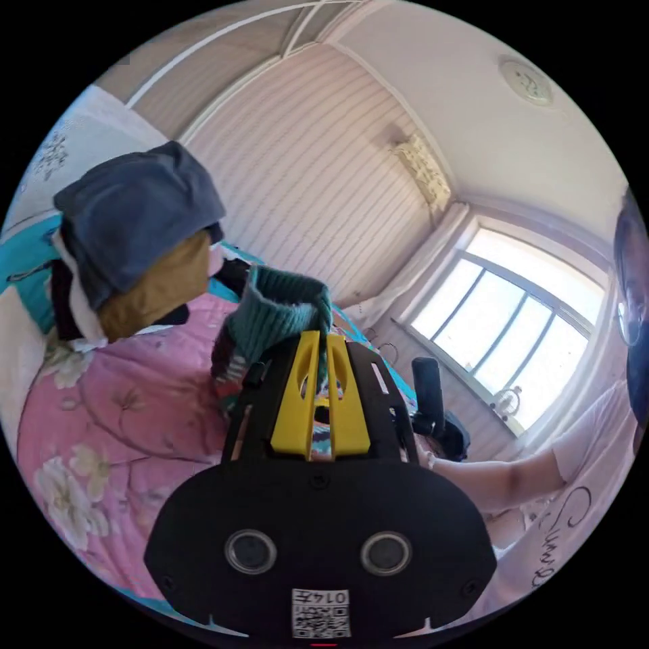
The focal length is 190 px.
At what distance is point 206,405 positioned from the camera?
304 millimetres

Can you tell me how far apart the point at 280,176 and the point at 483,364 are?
2.661 metres

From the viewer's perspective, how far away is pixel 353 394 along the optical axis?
0.080 meters

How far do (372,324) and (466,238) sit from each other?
1798mm

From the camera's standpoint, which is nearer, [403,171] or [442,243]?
[403,171]

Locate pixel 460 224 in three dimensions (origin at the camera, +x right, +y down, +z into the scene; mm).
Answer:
(1808, -1437, 1937)

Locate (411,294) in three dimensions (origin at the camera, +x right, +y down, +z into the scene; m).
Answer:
(1.062, -0.458, 2.215)

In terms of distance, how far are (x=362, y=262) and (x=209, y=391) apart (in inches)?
84.78

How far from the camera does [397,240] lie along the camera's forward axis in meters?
2.124

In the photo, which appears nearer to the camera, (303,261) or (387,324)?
(303,261)

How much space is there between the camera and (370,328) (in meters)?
2.425

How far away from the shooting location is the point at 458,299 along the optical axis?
1949 mm

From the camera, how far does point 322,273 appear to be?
2.057 metres

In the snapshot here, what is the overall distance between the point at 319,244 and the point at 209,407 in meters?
1.886

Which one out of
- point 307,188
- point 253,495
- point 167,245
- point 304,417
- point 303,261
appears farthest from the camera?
point 303,261

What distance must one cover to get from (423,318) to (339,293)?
1106 mm

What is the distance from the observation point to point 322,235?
182.4 centimetres

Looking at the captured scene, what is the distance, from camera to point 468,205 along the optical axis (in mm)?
1826

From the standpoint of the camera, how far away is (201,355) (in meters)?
0.397

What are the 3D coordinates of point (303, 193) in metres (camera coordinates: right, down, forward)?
(-0.210, -1.292, 1.515)

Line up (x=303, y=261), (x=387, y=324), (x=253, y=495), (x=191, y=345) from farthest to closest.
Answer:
(x=387, y=324) → (x=303, y=261) → (x=191, y=345) → (x=253, y=495)

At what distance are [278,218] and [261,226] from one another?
7.25 inches

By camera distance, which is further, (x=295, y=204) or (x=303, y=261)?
(x=303, y=261)
